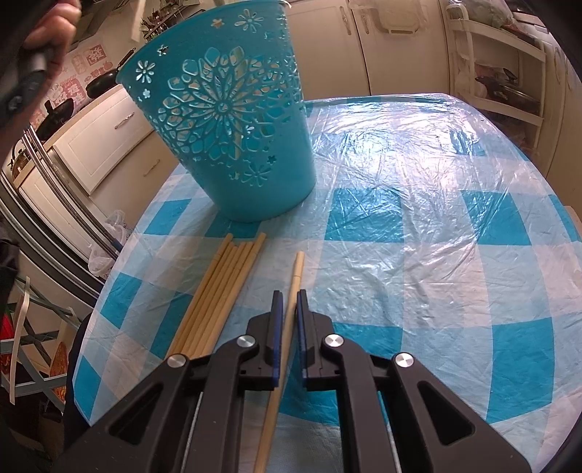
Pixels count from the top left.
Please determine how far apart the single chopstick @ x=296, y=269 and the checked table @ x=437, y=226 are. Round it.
~4 inches
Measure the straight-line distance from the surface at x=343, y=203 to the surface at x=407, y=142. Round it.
~5 inches
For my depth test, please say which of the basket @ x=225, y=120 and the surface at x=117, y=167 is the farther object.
The surface at x=117, y=167
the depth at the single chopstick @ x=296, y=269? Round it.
~6 inches
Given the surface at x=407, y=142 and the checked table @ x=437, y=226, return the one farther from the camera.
The surface at x=407, y=142
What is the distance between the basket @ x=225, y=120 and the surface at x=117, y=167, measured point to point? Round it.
~45 inches
